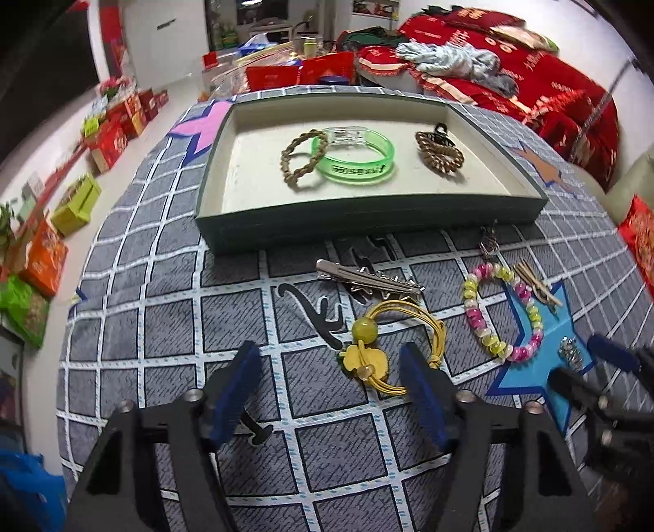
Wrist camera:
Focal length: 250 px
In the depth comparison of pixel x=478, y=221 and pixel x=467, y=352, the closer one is pixel x=467, y=352.
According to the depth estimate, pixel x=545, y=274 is 16 cm from the camera.
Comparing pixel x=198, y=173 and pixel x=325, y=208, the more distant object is pixel x=198, y=173.
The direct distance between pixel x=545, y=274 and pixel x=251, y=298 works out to 23 cm.
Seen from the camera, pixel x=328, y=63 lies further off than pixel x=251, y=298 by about 43 cm.
